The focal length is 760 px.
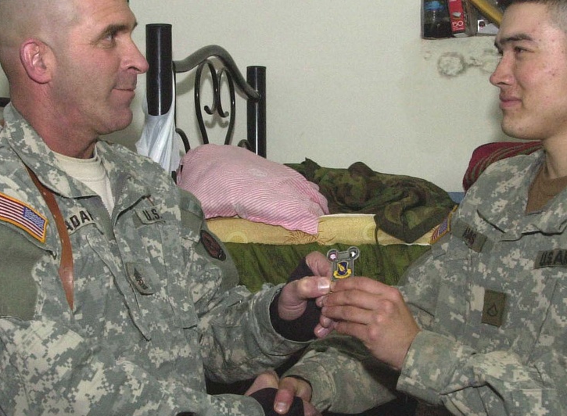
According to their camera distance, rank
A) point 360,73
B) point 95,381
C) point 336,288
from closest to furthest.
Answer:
1. point 95,381
2. point 336,288
3. point 360,73

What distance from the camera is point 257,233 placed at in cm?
262

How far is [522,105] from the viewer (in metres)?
1.61

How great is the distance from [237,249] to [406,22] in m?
1.66

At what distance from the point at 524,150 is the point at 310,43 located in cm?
153

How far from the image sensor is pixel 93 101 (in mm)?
1530

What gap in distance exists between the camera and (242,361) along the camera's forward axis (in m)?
1.70

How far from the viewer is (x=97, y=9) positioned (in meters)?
1.52

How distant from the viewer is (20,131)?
1450 mm

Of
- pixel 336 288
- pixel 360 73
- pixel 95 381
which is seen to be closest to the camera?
pixel 95 381

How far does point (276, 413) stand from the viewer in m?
1.54

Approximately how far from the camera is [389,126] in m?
3.71

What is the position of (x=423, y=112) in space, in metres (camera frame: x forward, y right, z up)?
(3.65, 0.67, 0.46)

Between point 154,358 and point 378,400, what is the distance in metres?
0.59

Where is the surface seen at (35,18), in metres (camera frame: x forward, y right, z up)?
(1.49, -0.47, 0.36)

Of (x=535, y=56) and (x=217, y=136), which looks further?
(x=217, y=136)

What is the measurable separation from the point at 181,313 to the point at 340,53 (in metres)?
2.49

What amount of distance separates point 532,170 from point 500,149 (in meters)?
1.13

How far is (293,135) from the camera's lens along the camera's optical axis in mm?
3919

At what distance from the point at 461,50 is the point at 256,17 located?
107 cm

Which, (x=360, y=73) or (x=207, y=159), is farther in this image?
(x=360, y=73)

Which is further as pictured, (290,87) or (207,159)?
(290,87)

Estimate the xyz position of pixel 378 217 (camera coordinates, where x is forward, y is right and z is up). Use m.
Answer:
(2.53, 0.31, -0.03)
